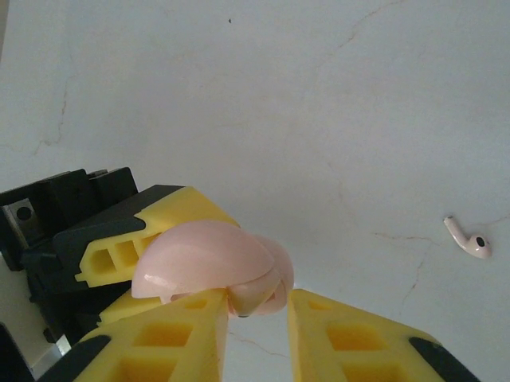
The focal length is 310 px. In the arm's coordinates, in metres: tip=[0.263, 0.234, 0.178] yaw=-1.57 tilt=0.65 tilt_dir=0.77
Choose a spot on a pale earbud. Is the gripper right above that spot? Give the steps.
Pale earbud: at (467, 242)
Where the gripper would land: (257, 303)
Error right in the picture ~ 0.071 m
Error up in the picture ~ 0.000 m
Picture right, in the arm's axes = (cos(yaw), sin(yaw)) = (cos(-1.57), sin(-1.57)) = (0.001, -1.000)
Picture up, in the arm's axes = (-sin(yaw), cos(yaw)) = (1.000, 0.001)
Move = error right * picture right + error up * picture up = 0.071 * (0.001, -1.000) + 0.000 * (1.000, 0.001) = (0.000, -0.071) m
Goal = tip + move = (0.263, 0.234) + (0.000, -0.071) = (0.263, 0.163) m
Distance to move = sqrt(0.000**2 + (-0.071)**2) = 0.071 m
Lined up (within 0.02 m)? 0.071 >= 0.02, so no
